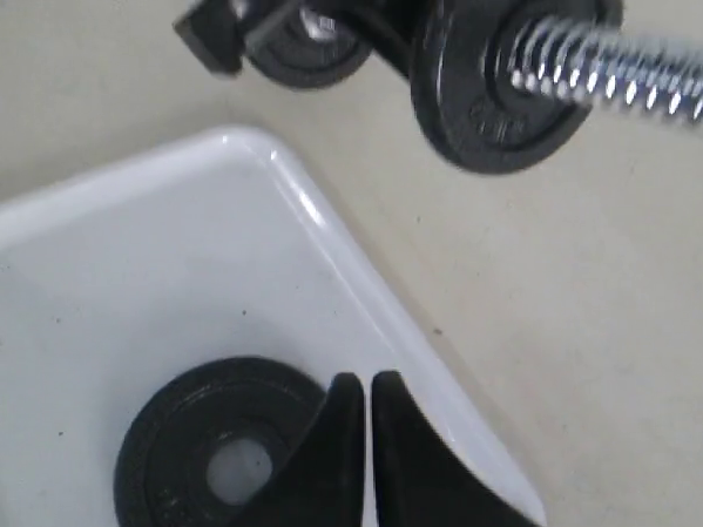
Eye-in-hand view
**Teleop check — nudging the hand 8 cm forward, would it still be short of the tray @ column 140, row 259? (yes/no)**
yes

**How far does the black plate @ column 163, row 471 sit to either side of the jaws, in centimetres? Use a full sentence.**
Measured sideways from the fingers, the position of the black plate @ column 163, row 471 is 8.0 cm left.

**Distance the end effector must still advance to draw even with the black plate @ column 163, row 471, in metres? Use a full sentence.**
Counting only the direction the gripper points, the black plate @ column 163, row 471 is ahead of the jaw tips by 0.080 m.

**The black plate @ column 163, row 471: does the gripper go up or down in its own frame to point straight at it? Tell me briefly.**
Move the gripper down.

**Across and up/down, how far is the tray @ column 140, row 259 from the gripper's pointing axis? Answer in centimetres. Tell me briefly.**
Move the gripper 11.0 cm left and 2.5 cm down.

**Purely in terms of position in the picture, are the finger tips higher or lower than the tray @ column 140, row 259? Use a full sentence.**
The finger tips are lower in the picture.

